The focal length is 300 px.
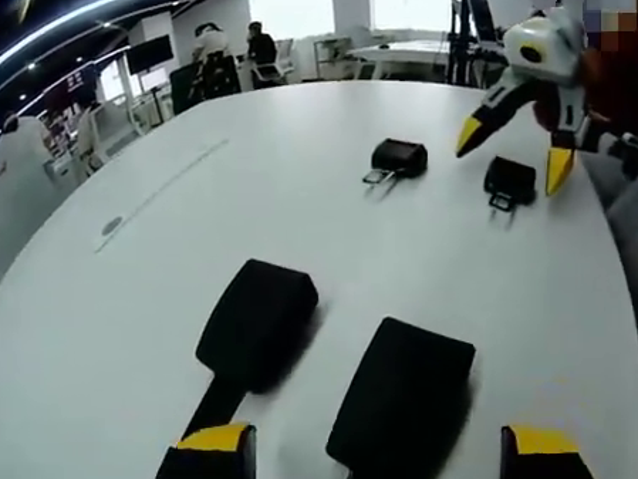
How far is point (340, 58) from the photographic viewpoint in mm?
4018

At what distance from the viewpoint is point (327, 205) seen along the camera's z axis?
279mm

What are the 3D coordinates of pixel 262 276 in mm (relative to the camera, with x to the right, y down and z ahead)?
(-34, 21, 177)

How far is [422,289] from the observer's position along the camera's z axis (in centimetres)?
18.4

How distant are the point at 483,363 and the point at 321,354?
0.093 m

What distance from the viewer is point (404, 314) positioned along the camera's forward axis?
0.172 metres

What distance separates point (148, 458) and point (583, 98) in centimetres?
46.2

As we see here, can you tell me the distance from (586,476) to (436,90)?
2.354 feet

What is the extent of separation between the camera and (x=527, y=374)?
123 millimetres

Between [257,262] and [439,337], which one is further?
[257,262]

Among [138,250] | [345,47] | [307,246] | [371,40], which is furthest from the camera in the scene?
[345,47]

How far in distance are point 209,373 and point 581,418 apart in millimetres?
222

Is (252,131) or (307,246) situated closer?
(307,246)

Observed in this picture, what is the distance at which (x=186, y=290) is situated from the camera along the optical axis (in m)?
0.230

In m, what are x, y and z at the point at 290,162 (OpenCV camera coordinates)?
(-0.038, -0.097, 0.371)

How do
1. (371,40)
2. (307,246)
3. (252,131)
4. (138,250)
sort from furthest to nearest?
1. (371,40)
2. (252,131)
3. (138,250)
4. (307,246)

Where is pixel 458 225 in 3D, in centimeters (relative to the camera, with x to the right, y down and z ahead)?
(11.2, -1.4, 22.6)

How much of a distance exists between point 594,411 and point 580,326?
0.060 metres

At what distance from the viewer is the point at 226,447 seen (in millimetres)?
80

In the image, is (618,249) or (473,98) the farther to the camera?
(473,98)

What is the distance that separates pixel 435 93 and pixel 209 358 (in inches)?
25.50

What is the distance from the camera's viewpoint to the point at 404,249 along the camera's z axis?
0.706ft

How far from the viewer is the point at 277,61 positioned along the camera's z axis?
3.626m
